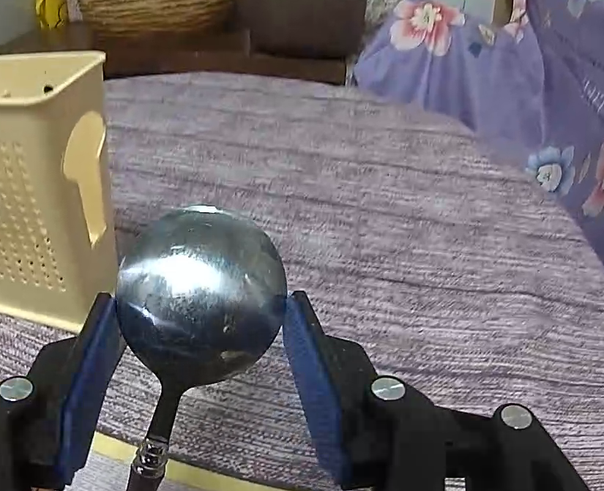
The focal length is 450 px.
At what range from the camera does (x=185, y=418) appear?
21.8 centimetres

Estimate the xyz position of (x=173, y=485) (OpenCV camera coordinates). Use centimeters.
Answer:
(-5.5, 11.7, 18.8)

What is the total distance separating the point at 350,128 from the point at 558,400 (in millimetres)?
371

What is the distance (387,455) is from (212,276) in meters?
0.065

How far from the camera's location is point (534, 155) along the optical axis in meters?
0.824

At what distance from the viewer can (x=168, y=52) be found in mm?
728

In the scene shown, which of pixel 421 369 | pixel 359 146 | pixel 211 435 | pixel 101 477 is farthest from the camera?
pixel 359 146

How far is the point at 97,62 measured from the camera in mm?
192

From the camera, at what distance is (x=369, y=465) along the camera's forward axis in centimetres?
7.4

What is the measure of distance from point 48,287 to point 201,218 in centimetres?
16.0

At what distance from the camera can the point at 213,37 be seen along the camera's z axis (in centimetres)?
80.4

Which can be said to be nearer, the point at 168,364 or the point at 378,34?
the point at 168,364

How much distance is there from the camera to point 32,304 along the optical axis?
24.1cm

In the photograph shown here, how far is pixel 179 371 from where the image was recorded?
0.384 ft

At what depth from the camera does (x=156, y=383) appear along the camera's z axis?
9.16 inches

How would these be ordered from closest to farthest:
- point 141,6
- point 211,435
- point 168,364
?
point 168,364 < point 211,435 < point 141,6

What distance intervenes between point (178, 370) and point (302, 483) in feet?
0.396

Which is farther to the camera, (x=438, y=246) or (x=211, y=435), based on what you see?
(x=438, y=246)

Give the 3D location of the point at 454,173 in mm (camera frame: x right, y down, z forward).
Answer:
(158, -68, 439)

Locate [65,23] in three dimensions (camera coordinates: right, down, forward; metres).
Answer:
(-0.592, -0.573, 0.938)

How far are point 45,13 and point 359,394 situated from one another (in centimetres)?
120.4

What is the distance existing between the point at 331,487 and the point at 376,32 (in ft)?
2.470

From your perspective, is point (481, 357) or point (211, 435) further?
point (481, 357)
